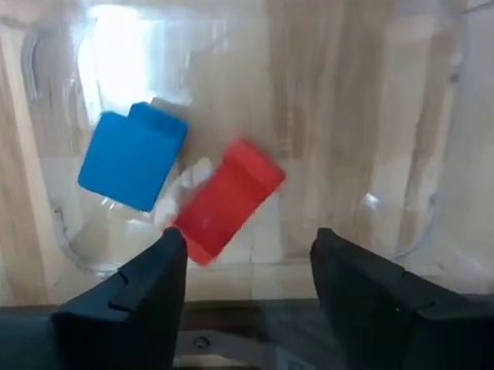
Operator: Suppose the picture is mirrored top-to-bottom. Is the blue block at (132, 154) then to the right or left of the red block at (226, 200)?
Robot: Left
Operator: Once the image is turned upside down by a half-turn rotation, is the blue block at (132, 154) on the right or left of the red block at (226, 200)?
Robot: Right
